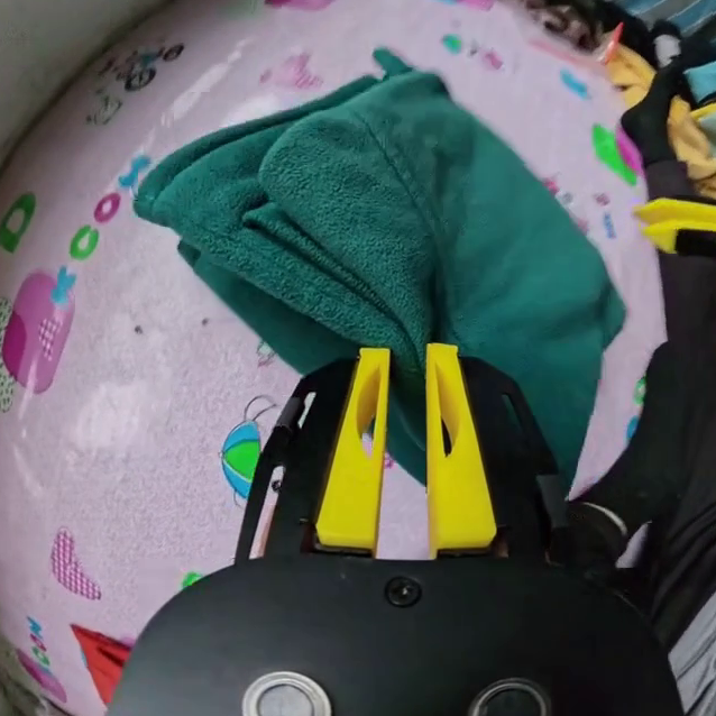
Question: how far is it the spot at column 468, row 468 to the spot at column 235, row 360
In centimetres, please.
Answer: 27.7 centimetres

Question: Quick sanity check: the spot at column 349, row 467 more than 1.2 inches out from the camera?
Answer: Yes

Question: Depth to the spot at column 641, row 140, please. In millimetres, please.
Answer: 392 millimetres

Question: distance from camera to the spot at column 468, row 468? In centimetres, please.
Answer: 7.5 centimetres

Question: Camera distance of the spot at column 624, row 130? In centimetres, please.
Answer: 42.5 centimetres

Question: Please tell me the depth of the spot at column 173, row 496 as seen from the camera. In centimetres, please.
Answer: 28.7 centimetres

